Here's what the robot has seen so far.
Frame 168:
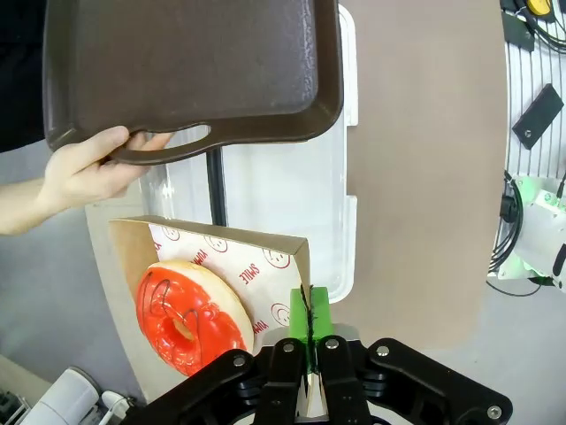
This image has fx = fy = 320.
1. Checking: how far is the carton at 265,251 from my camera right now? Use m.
0.154 metres
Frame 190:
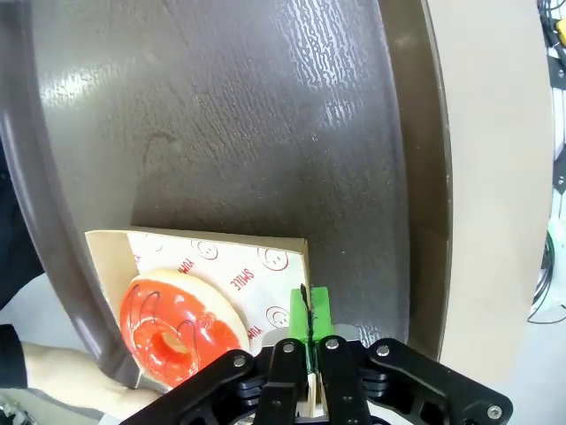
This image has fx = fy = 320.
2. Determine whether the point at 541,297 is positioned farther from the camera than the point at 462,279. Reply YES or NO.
YES
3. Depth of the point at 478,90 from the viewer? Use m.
0.330 metres
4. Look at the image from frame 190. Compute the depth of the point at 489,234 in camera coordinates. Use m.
0.396 metres
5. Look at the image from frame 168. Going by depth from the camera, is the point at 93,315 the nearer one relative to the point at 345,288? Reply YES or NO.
NO
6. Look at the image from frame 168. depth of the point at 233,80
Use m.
0.238 metres
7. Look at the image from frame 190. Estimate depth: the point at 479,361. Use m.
0.486 metres
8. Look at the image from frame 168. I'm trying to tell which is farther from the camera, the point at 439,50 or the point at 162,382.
The point at 162,382
